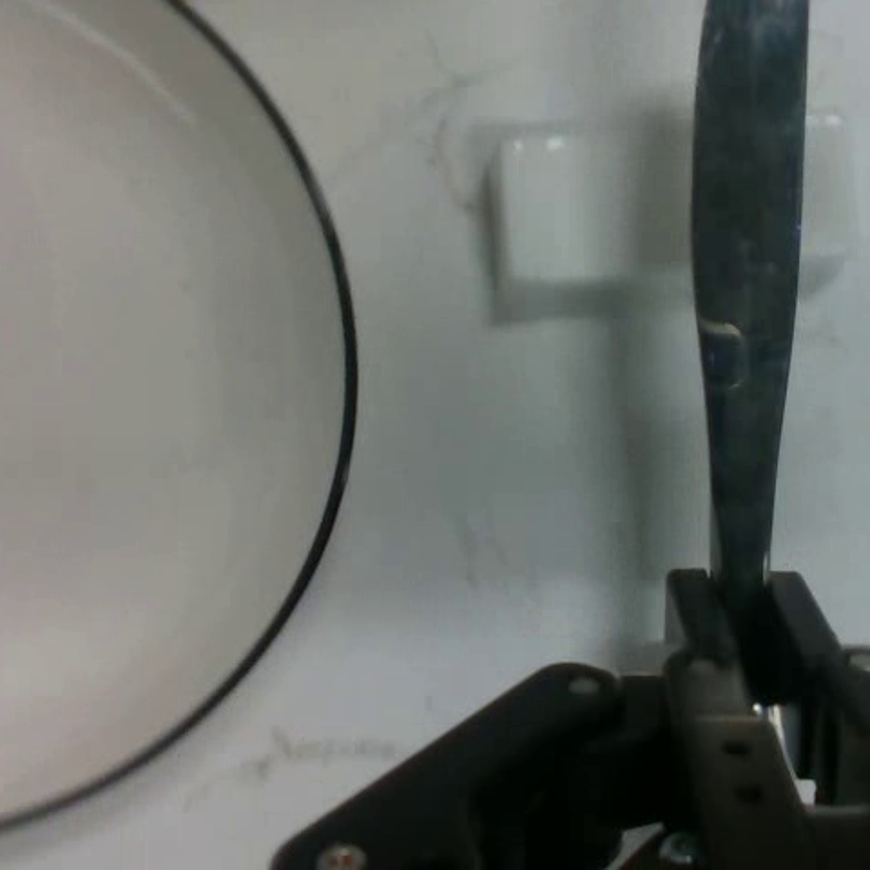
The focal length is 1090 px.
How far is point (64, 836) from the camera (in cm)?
22.5
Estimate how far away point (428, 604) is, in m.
0.227
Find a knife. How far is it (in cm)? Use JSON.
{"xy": [751, 325], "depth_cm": 16.6}
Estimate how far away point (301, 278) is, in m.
0.217
